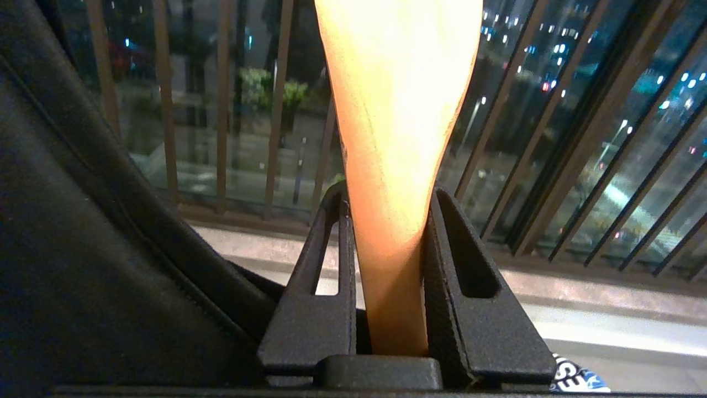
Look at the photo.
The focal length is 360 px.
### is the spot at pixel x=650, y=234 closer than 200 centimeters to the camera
Yes.

